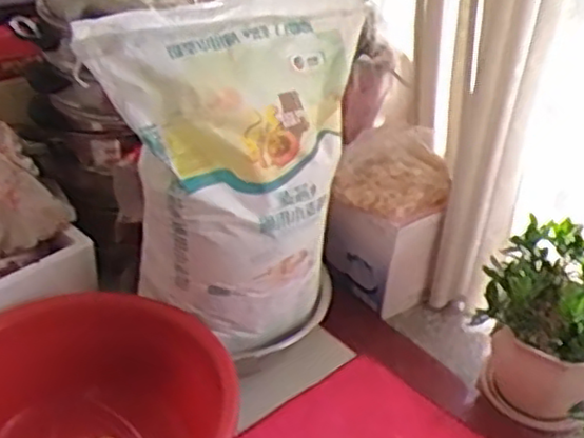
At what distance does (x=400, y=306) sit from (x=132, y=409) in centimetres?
52.9

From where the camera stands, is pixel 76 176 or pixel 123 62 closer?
pixel 123 62

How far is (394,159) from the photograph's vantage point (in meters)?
1.39

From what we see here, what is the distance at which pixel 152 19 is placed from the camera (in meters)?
1.06

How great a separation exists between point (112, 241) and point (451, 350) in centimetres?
65.5

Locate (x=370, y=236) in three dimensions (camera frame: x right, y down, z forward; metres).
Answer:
(0.140, 0.031, 1.338)

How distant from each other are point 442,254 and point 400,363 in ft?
0.73

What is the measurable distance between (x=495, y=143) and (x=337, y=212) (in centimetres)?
29.8

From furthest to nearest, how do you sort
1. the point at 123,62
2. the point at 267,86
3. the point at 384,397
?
1. the point at 384,397
2. the point at 267,86
3. the point at 123,62

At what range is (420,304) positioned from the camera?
1.46 m

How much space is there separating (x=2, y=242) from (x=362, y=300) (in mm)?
629

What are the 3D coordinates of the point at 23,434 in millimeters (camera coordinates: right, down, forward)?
(-403, 324, 1157)

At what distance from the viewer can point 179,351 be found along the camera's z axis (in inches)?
45.82

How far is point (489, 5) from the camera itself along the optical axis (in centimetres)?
117.4

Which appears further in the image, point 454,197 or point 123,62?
point 454,197

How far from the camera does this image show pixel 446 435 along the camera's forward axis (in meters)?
1.19

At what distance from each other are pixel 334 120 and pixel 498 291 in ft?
1.22

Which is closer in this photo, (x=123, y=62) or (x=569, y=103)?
(x=123, y=62)

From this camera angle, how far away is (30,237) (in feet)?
4.08

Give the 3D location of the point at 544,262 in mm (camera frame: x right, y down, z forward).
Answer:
(420, 73, 1239)

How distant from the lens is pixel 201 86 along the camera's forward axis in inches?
41.74

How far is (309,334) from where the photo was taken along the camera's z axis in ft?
4.25

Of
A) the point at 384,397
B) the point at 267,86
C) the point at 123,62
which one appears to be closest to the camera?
the point at 123,62
